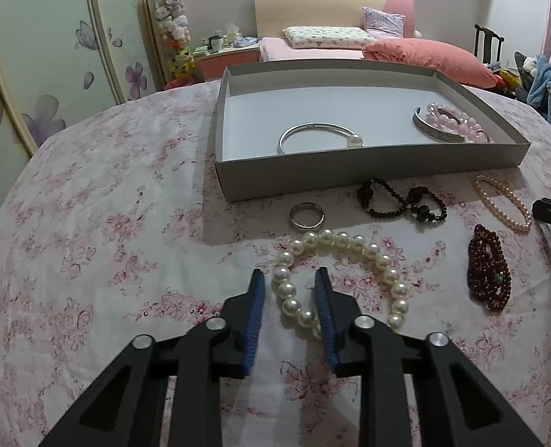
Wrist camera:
Relative to the spot at (229, 403), how far back does the spot at (147, 303) sit (inches)?
1.3 inches
How much further away from here is the spot at (109, 234) than the spot at (102, 357) (inches)?
2.2 inches
Which of the spot at (165, 178) and the spot at (441, 282) is at the greater distance from the camera?
the spot at (165, 178)
From where this photo was taken, how far away is the spot at (240, 265) (inches)?
5.5 inches
Now find how far the spot at (109, 234) is from the spot at (147, 303). Give it in inches.
2.9 inches
